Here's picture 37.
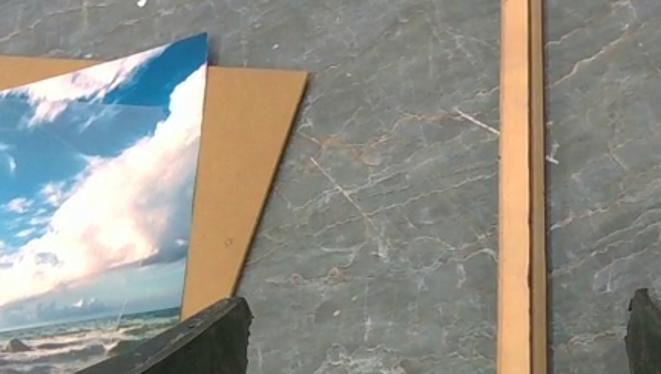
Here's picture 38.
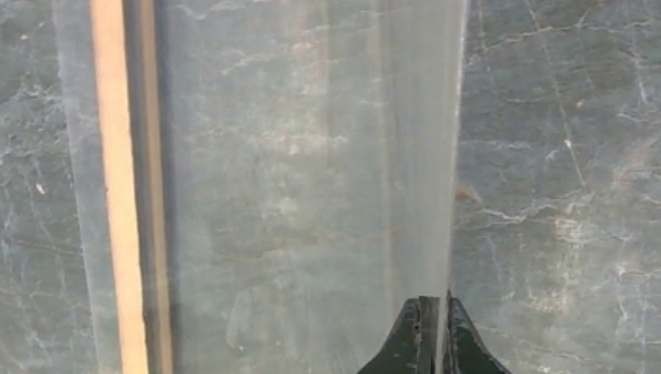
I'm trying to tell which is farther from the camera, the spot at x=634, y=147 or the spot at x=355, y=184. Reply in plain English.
Given the spot at x=634, y=147 and the spot at x=355, y=184, the farther one from the lens is the spot at x=355, y=184.
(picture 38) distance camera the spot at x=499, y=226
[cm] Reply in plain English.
Looking through the camera, the spot at x=499, y=226 is about 28.1 centimetres away.
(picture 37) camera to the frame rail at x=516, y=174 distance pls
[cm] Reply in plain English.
Along the camera's viewing axis, the frame rail at x=516, y=174 is 31.3 centimetres out.
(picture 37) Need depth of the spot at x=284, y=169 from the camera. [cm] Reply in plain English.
The camera is separated from the spot at x=284, y=169 by 40.3 centimetres.
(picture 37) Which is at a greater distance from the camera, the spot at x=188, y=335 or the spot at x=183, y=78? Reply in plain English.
Of the spot at x=188, y=335 and the spot at x=183, y=78, the camera is farther from the spot at x=183, y=78.
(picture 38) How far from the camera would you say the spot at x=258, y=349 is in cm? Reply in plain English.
The distance from the camera to the spot at x=258, y=349 is 34.7 centimetres.
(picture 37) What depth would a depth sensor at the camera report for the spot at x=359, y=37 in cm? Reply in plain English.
In camera coordinates, the spot at x=359, y=37 has a depth of 42.1 centimetres.
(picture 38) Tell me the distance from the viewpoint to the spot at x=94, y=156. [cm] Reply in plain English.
The depth at the spot at x=94, y=156 is 34.5 centimetres.
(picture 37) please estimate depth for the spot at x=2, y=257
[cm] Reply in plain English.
Measured from the camera, the spot at x=2, y=257 is 46.9 centimetres away.
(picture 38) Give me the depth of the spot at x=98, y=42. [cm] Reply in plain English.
Looking through the camera, the spot at x=98, y=42 is about 32.3 centimetres away.
